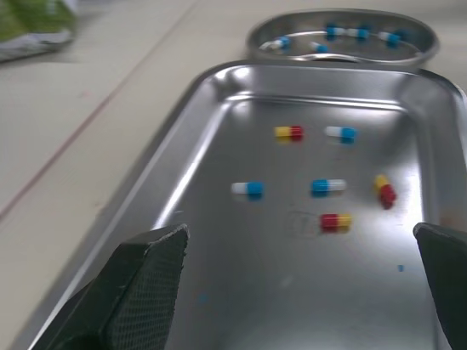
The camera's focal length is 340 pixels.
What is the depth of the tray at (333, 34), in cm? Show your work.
True size ≈ 17.8 cm
Endpoints: (252, 31), (437, 40)
Size in pixels = √((437 − 252)² + (40 − 31)²) = 185 px
Distance from the camera = focal length × true size ÷ size in pixels = 340 × 17.8 ÷ 185 = 32.7 cm
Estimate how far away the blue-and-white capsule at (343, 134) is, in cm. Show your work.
True size ≈ 2.3 cm
Endpoints: (324, 133), (356, 135)
Size in pixels = √((356 − 324)² + (135 − 133)²) = 32 px
Distance from the camera = focal length × true size ÷ size in pixels = 340 × 2.3 ÷ 32 = 24.4 cm
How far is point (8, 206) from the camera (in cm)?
22.6
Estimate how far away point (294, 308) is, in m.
0.166
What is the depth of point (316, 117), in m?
0.268
